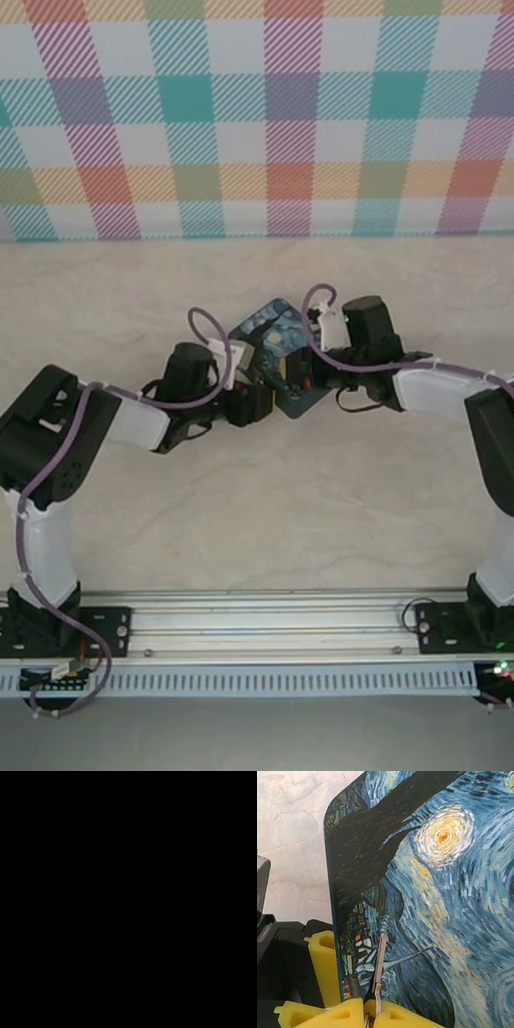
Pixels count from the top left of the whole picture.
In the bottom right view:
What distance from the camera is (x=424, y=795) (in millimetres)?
120

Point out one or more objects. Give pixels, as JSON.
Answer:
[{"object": "key", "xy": [381, 960]}]

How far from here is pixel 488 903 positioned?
9.2 cm

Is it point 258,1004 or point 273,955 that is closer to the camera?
point 258,1004

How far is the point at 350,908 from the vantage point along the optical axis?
5.05 inches

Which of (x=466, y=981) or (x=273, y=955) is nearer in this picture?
(x=466, y=981)

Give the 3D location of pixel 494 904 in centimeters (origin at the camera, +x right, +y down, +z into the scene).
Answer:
(3.4, 0.2, 9.0)

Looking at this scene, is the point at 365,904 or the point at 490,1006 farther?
the point at 365,904

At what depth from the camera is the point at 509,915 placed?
86 millimetres

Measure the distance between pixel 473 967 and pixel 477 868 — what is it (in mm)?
33

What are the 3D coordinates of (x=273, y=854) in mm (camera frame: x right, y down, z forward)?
(-137, -55, 337)

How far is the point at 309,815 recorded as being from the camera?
12.25 inches

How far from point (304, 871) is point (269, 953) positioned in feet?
0.475

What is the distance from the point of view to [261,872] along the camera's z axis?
0.374ft

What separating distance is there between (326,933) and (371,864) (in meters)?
0.067

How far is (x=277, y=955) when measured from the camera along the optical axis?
0.164m

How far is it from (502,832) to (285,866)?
10.41 inches

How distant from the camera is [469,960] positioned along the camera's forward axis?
0.294 feet
